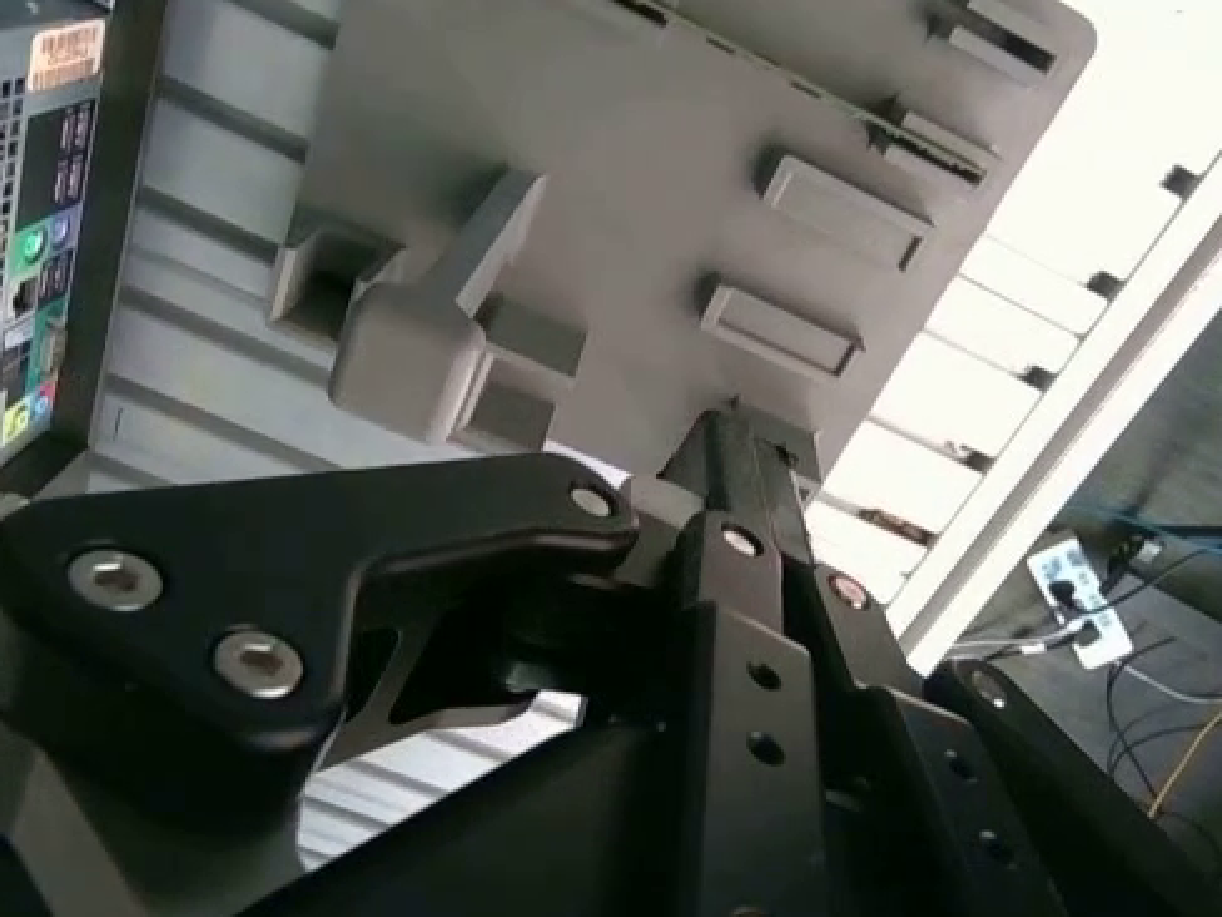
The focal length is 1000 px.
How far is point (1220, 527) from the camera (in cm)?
125.2
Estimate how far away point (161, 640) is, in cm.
7.1
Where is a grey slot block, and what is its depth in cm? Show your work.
Position in the image: (825, 204)
Edge pixels: (772, 179), (921, 250)
Size in pixels = sqrt((921 - 772)^2 + (250 - 179)^2) = 165 px
Real size: about 5.5 cm
Distance from the camera = focal length * real size / size in pixels = 1000 * 5.5 / 165 = 33.3 cm
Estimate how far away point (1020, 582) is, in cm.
142.5
